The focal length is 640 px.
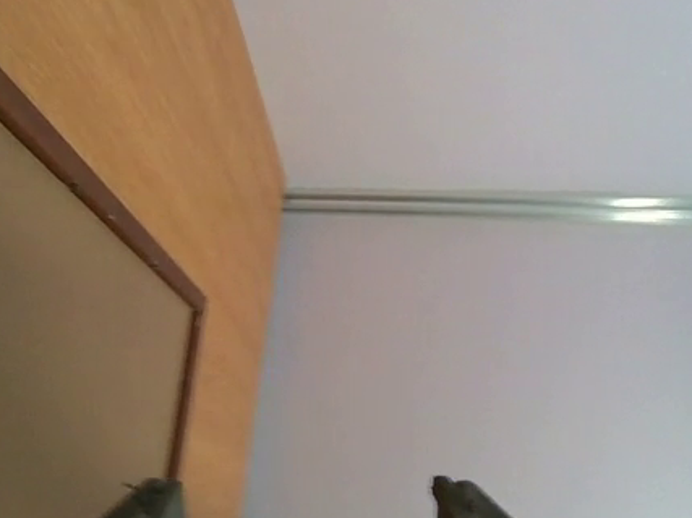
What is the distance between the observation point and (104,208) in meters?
0.373

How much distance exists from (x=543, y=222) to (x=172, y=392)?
2.041 feet

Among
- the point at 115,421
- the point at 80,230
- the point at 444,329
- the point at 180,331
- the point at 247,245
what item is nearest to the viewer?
the point at 80,230

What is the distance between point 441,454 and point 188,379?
15.48 inches

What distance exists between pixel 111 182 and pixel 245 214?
0.329 meters

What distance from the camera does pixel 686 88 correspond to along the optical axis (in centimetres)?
72.1

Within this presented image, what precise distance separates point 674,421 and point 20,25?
797mm

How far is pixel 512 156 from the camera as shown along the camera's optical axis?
856mm

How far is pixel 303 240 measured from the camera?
946 mm

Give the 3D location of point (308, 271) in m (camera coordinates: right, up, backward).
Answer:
(-0.055, -0.018, -0.921)

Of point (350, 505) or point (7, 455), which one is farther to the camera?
point (350, 505)

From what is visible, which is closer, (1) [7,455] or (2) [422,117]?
(1) [7,455]

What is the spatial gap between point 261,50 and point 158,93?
27.8 centimetres

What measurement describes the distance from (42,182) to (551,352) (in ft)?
2.271

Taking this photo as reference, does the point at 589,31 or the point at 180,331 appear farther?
the point at 589,31

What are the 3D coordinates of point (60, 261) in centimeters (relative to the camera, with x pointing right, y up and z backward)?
(-15.5, -0.1, -33.6)

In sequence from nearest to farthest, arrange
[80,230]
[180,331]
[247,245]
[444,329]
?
[80,230] < [180,331] < [247,245] < [444,329]

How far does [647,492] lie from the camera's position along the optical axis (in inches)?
29.41

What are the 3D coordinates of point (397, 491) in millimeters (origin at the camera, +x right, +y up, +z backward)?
(64, -287, -773)

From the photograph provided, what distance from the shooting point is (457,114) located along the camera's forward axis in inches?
31.28

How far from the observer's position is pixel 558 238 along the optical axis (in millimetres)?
917

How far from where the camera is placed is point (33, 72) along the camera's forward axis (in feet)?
1.039

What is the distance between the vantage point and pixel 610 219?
91.8cm
